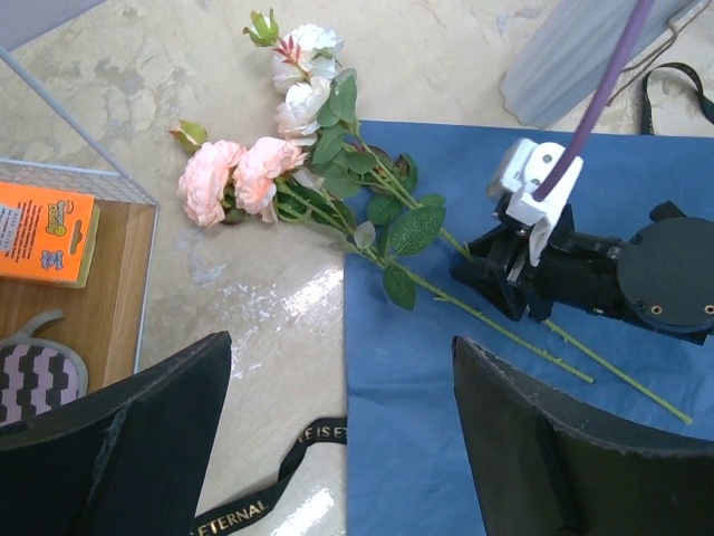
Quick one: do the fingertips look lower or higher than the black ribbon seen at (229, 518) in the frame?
higher

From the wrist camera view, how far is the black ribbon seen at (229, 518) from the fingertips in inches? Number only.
12.1

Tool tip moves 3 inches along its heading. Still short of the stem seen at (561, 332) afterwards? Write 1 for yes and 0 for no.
1

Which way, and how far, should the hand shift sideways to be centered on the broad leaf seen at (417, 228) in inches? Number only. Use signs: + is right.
2.1

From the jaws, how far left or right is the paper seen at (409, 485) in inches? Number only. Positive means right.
2.0

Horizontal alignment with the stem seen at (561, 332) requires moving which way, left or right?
right

